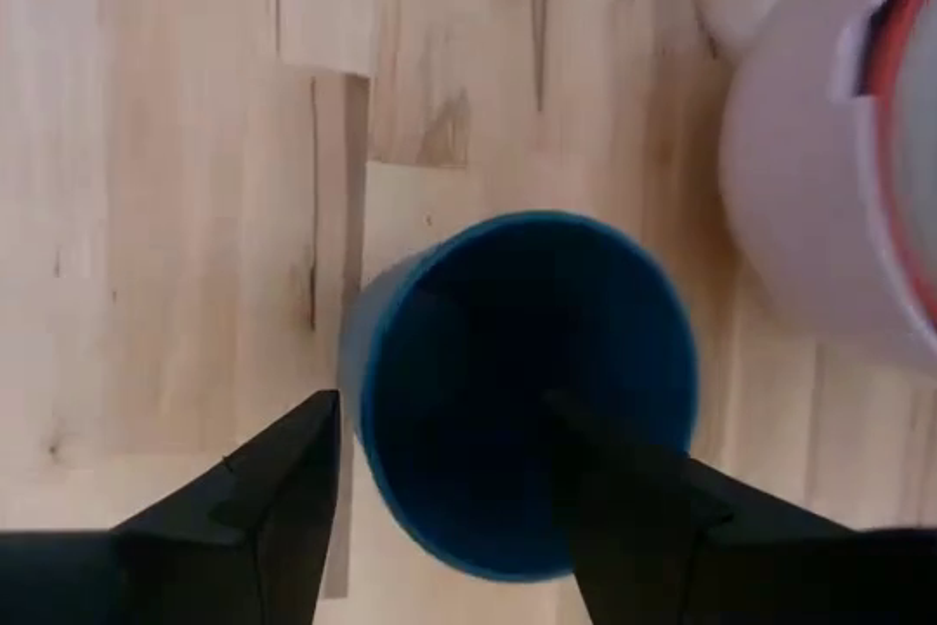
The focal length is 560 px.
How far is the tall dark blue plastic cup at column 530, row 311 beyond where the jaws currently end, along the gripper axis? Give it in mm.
70
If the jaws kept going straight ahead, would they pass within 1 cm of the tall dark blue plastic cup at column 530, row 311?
no
